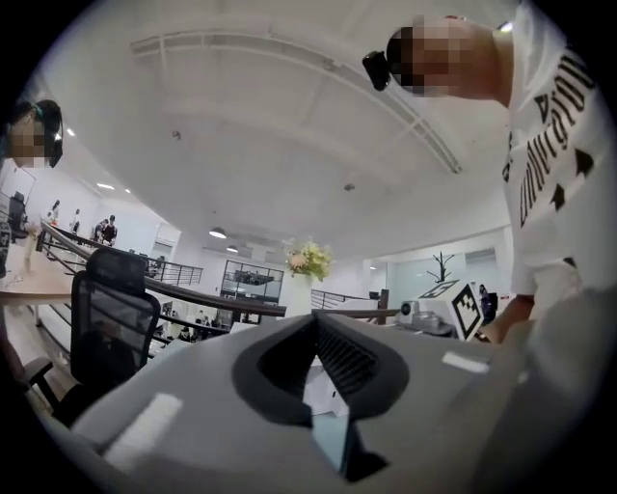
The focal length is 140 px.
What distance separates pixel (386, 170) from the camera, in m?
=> 2.554 meters
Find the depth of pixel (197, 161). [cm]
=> 249.1 centimeters
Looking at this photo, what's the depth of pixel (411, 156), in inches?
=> 83.4 inches
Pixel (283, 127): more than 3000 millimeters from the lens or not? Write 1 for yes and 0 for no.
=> 0
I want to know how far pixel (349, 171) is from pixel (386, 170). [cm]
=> 74.6 centimeters
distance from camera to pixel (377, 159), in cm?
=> 238.5 centimeters
